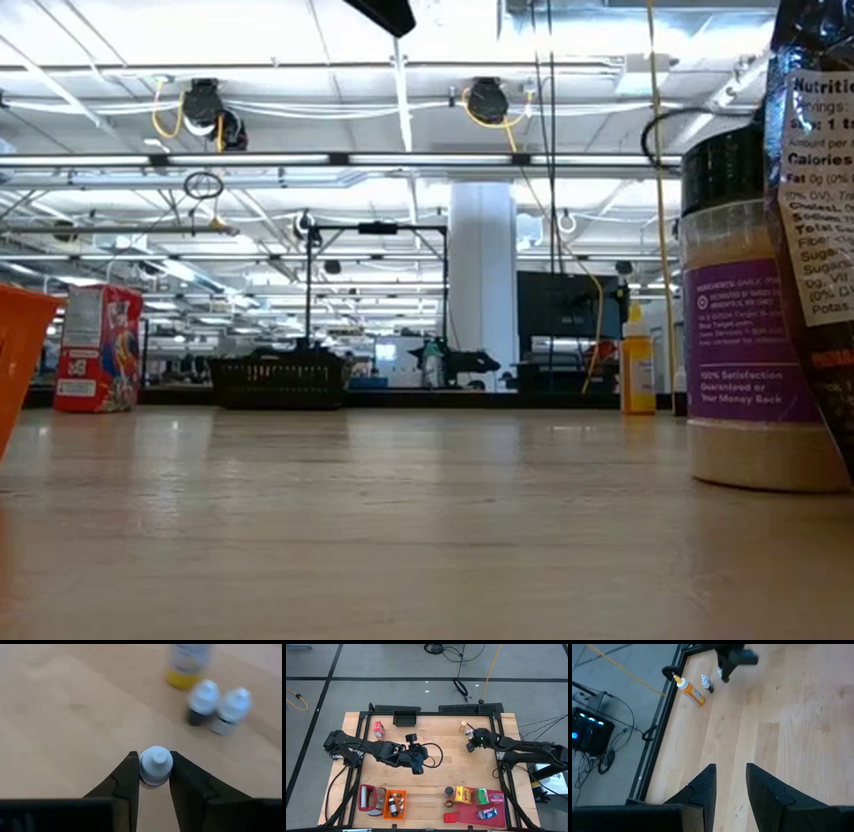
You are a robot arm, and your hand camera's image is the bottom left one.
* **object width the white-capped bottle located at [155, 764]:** 1.5 centimeters.
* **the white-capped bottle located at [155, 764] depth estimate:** 8.4 centimeters.
